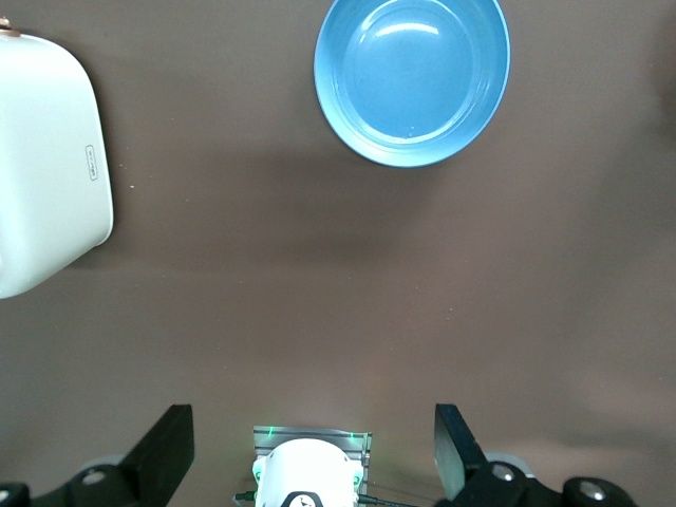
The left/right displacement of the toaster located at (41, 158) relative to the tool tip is 26.0 cm to the left.
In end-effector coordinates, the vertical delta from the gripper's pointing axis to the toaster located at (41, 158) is 13.3 cm up.
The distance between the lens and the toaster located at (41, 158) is 36.5 cm.
